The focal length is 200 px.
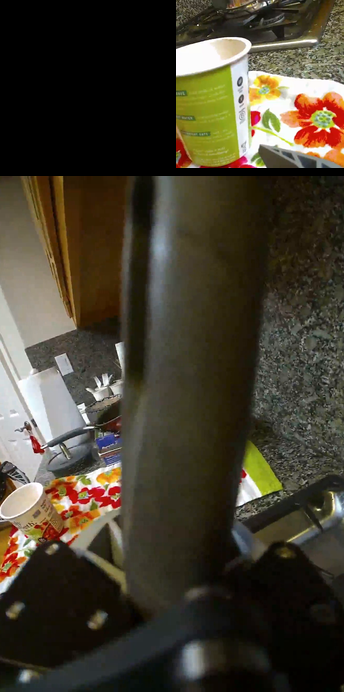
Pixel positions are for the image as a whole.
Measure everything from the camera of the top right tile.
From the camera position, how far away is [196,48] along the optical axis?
18.7 cm

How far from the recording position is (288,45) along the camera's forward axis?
1.145 ft

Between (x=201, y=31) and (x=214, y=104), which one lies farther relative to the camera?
(x=201, y=31)

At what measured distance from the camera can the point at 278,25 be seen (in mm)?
369

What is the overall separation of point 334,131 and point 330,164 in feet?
0.36

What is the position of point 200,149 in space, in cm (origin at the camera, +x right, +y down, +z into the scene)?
(-4.6, 5.4, 15.5)

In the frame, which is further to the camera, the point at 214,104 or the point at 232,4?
the point at 232,4

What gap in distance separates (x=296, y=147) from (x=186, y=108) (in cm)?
10.1

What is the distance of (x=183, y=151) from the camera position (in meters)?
0.20

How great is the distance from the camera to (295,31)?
374 millimetres

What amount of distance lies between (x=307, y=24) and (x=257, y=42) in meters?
0.10

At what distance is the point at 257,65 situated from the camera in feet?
1.09

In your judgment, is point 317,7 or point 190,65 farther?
point 317,7

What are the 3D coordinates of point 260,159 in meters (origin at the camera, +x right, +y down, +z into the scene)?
(0.003, 0.065, 0.173)

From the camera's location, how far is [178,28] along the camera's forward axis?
68.3cm

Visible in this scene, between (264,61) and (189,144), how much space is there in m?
0.21

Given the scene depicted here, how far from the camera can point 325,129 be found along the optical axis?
0.616ft
